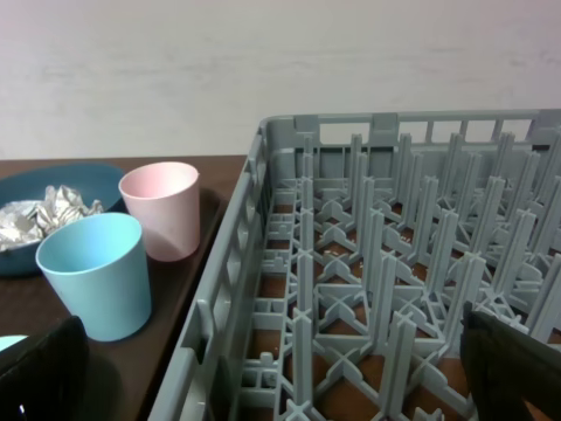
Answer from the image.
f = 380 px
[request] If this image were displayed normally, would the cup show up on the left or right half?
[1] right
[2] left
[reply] 2
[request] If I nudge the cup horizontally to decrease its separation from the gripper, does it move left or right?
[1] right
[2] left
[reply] 1
